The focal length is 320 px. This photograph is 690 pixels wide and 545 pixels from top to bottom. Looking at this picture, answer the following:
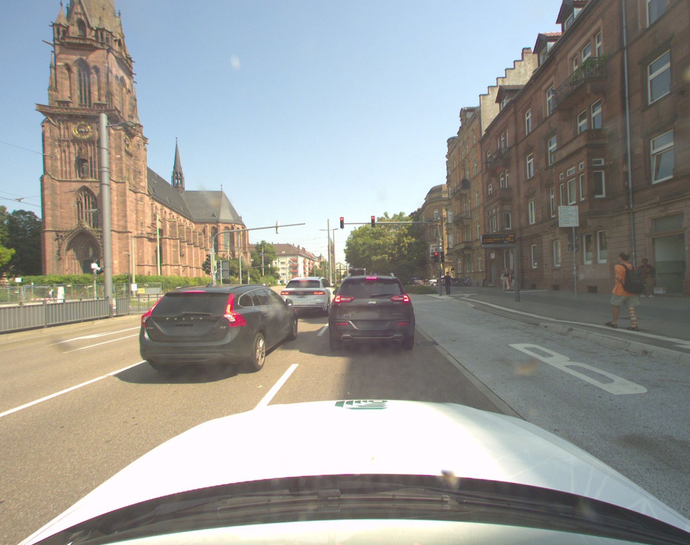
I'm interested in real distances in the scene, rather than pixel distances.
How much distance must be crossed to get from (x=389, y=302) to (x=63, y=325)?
12583 mm

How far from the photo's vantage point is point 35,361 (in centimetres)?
720

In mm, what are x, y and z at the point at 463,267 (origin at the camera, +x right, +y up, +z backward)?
(15883, 611, -42102)

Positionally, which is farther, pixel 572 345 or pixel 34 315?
pixel 34 315

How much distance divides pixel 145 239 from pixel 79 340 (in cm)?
6709

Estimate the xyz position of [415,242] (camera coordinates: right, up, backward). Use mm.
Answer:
(14935, 6066, -67045)

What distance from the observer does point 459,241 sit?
143ft

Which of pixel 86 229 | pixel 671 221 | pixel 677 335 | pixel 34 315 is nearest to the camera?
pixel 677 335

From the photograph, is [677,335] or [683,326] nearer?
[677,335]

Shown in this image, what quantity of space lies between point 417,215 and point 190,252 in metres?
55.9

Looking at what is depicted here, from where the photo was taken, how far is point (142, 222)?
221 ft

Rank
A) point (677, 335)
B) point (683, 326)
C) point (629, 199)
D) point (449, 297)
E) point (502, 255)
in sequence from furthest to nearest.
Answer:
point (502, 255) → point (449, 297) → point (629, 199) → point (683, 326) → point (677, 335)

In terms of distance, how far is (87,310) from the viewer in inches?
516

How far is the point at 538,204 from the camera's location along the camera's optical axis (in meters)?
23.8

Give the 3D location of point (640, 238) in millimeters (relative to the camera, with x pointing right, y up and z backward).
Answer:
(14230, 1588, -14932)

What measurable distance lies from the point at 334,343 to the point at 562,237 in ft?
68.6

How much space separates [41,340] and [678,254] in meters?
25.5

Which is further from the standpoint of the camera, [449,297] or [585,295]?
[449,297]

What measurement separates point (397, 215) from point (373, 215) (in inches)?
1839

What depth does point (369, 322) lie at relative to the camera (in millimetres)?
6503

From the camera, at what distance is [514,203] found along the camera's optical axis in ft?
88.8

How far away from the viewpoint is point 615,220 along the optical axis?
16156 mm

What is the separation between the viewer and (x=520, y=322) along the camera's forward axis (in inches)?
369
